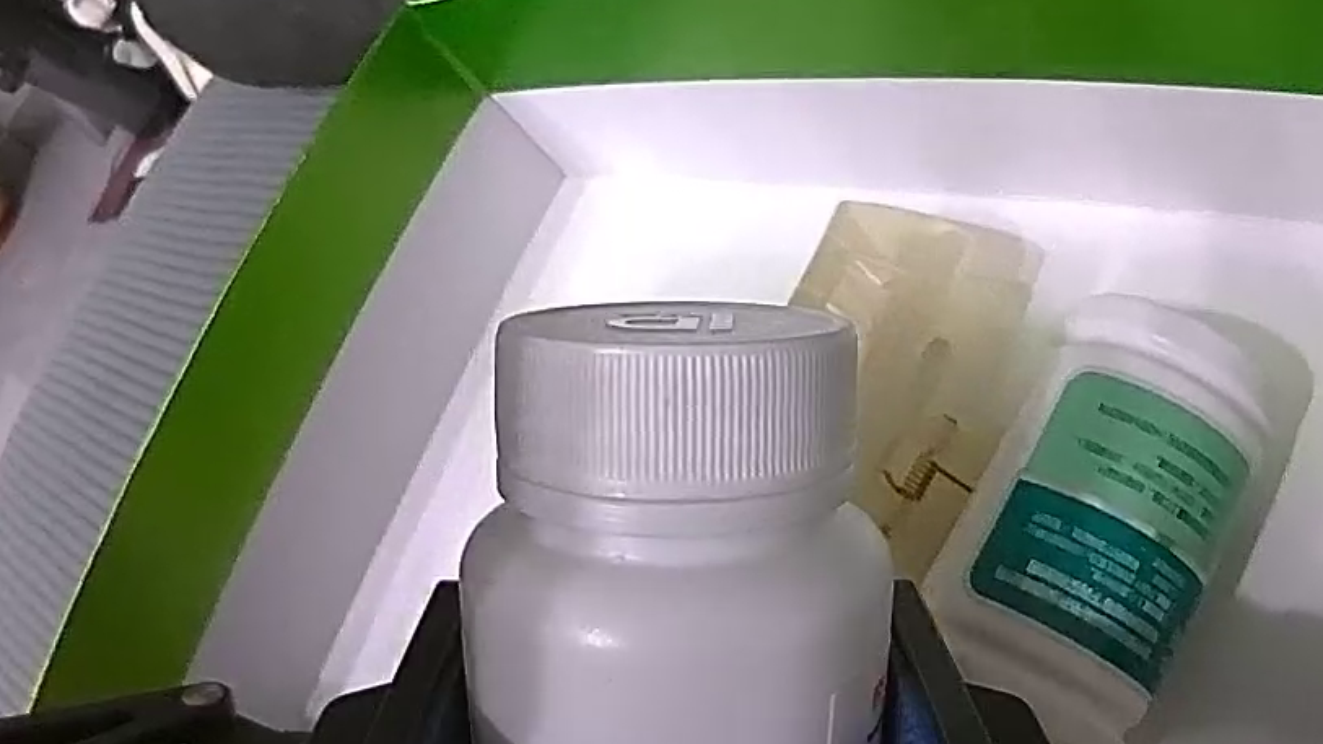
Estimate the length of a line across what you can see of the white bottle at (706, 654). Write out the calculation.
Physical span: about 3.9 cm
Endpoints: (467, 676), (889, 639)
Apparent span = sqrt((889 - 467)^2 + (676 - 639)^2) = 424 px
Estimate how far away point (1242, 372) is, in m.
0.12
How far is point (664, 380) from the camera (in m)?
0.08
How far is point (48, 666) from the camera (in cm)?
16.5
